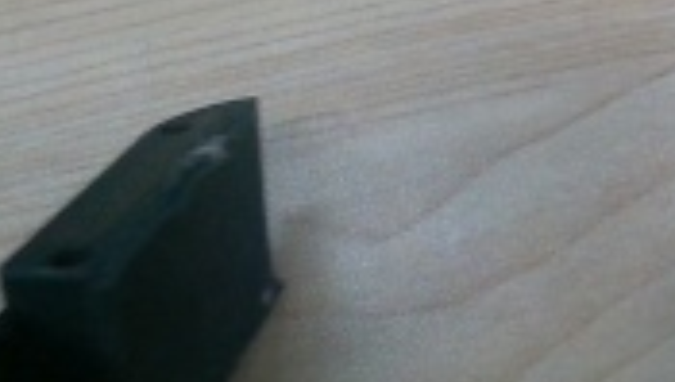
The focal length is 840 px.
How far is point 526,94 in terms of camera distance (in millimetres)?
113

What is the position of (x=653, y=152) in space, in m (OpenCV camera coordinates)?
(0.042, -0.005, 0.107)

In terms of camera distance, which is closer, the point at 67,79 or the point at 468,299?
the point at 468,299

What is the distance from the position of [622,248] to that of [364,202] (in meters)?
0.03

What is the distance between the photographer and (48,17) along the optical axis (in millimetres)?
132

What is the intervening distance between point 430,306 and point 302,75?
3.8cm

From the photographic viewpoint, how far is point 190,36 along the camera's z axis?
0.13 metres

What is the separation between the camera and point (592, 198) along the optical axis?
0.347ft

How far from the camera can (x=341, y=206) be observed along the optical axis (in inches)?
4.40

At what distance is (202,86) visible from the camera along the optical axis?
0.12 metres

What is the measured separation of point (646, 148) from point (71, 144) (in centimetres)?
7.8

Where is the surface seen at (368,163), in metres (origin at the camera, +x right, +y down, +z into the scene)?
(0.004, -0.004, 0.113)

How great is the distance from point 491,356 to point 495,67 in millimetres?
40

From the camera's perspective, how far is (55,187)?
0.395ft

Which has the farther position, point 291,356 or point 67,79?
point 67,79

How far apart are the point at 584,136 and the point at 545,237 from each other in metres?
0.01

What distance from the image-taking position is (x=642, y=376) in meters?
0.10

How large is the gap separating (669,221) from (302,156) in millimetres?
49

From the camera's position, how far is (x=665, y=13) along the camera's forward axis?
0.11m

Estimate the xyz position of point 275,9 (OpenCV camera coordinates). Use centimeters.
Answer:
(-0.9, -2.7, 12.6)
